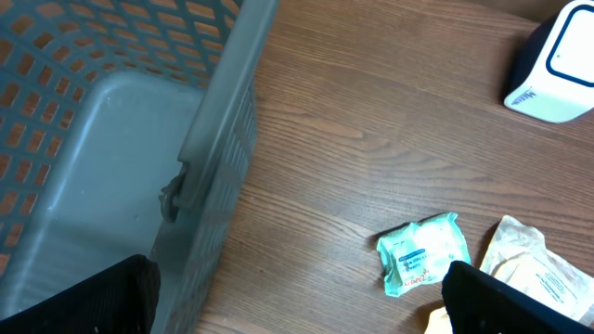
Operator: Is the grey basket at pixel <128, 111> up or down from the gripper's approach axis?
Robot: It's down.
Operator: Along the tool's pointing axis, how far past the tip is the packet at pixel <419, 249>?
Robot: 21.5 cm or so.
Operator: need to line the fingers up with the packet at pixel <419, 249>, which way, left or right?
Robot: Right, as far as I can tell.
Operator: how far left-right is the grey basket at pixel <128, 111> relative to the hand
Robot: 22.5 cm to the left or so.
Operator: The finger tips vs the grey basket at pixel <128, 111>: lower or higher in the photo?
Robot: In the photo, the finger tips appear lower than the grey basket at pixel <128, 111>.
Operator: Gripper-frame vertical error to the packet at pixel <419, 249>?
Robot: The gripper should go 17.8 cm down.
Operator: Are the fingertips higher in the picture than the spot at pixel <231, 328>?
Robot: Yep.
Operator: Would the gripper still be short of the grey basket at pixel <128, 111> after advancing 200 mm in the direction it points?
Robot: yep
